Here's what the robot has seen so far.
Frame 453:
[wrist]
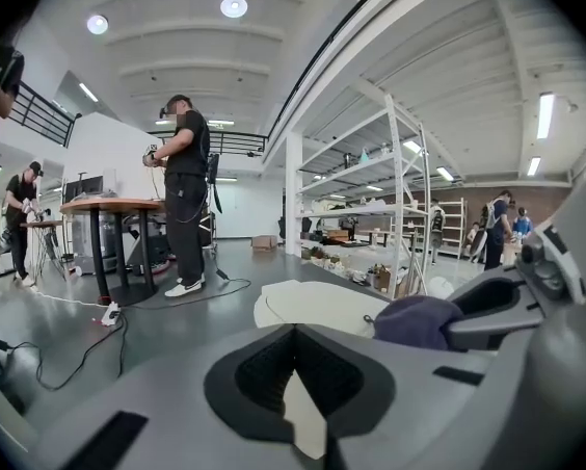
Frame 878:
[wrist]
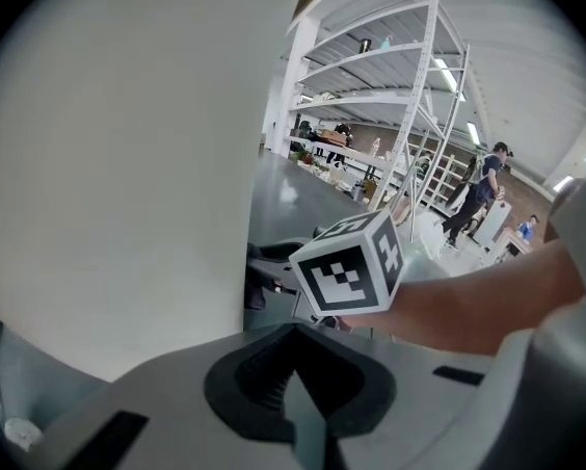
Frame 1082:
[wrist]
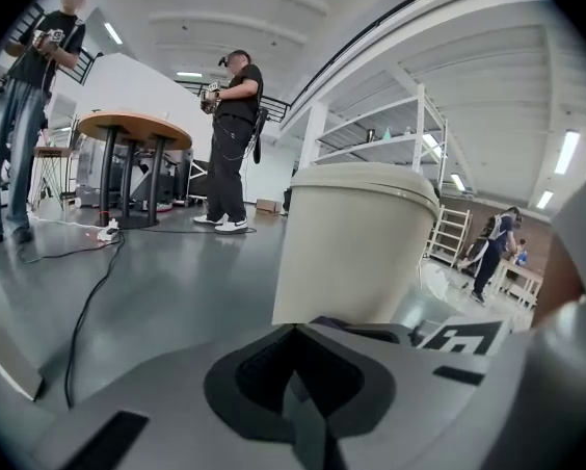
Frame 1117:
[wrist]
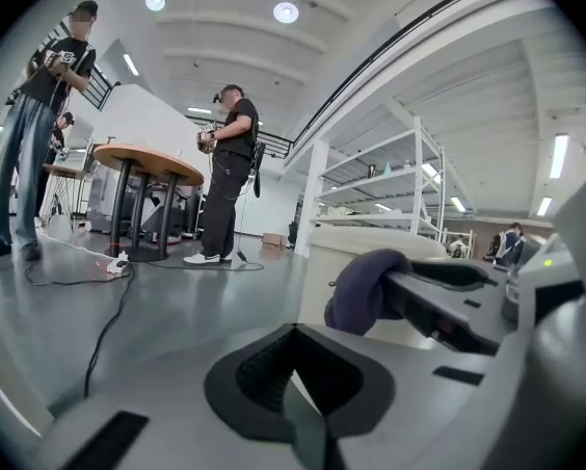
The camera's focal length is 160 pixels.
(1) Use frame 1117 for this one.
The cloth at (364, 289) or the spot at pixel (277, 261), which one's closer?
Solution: The cloth at (364, 289).
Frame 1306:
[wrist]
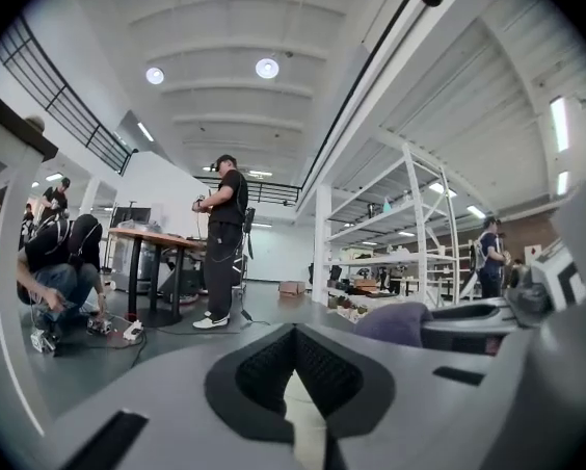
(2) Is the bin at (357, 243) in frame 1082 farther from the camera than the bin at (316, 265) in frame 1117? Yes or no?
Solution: No.
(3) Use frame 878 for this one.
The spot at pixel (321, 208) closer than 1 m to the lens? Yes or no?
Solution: Yes.
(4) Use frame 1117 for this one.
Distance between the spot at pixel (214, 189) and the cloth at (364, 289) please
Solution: 1.35 m.
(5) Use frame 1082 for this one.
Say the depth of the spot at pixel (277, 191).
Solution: 5.98 m.
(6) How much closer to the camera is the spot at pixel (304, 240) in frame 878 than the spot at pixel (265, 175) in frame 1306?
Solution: 7.59 m.
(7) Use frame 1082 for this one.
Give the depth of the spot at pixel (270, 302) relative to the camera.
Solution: 0.51 m.
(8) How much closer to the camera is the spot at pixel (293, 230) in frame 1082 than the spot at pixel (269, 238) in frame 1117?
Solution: 2.93 m.
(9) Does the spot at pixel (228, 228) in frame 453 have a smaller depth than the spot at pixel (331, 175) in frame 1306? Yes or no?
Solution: No.
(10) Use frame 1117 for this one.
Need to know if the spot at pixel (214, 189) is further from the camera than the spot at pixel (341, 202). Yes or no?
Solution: No.
